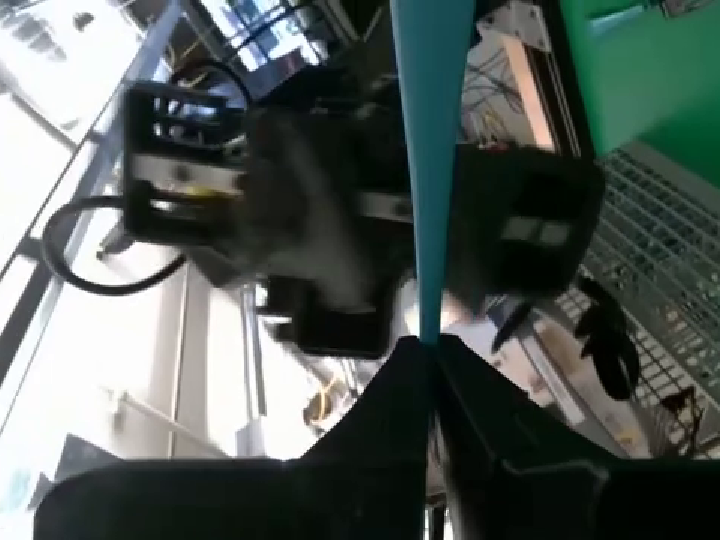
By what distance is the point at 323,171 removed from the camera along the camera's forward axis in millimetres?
173

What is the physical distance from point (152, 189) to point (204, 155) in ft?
0.080

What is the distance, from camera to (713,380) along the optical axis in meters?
0.295

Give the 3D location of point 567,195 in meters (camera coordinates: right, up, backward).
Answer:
(0.086, 0.031, -0.196)

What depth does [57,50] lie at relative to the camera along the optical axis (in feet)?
13.855

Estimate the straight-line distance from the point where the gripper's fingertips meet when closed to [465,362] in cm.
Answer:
2.1

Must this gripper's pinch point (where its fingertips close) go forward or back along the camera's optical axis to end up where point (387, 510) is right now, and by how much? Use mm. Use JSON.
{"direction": "back", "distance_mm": 73}

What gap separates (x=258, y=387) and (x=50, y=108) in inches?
104.71

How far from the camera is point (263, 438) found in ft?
11.787

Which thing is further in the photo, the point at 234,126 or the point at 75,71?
the point at 75,71

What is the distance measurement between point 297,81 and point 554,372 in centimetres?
33.5

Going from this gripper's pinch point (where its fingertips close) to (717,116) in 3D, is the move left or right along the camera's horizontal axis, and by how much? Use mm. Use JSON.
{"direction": "right", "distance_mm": 244}

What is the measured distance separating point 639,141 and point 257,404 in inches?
147.43

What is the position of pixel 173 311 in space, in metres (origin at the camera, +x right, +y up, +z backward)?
(-1.508, -0.335, -4.040)

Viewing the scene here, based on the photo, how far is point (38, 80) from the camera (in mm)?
3898

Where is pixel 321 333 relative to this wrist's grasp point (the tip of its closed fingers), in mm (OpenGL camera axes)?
(-35, -9, -117)

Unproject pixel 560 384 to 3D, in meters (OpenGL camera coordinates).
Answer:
(0.184, -0.105, -0.433)

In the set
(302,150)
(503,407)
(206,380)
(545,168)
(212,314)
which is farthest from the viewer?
(212,314)

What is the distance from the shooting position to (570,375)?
43.8cm

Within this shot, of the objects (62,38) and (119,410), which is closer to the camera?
(119,410)

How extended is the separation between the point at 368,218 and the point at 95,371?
3.307m

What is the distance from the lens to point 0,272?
2.764 metres

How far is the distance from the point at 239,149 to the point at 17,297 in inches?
122.22

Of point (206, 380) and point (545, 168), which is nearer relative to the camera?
point (545, 168)

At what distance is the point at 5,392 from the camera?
2356mm

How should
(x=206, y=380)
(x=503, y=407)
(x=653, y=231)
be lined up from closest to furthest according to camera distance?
(x=503, y=407) → (x=653, y=231) → (x=206, y=380)

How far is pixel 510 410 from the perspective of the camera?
6.8cm
